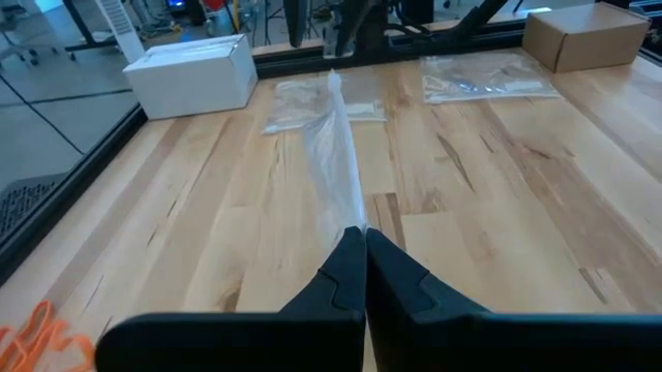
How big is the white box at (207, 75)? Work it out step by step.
True span ≈ 17.9 cm
Edge pixels: (131, 86), (254, 69)
Span in pixels = √((254 − 131)² + (86 − 69)²) = 124 px
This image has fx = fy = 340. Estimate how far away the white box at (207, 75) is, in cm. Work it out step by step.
Depth = focal length × true span ÷ span in pixels = 340 × 17.9 ÷ 124 = 49.1 cm
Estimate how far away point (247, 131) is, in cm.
44.8
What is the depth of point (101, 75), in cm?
301.9
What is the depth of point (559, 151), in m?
0.332
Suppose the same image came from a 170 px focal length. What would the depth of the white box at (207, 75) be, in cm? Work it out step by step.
Depth = focal length × true span ÷ span in pixels = 170 × 17.9 ÷ 124 = 24.5 cm
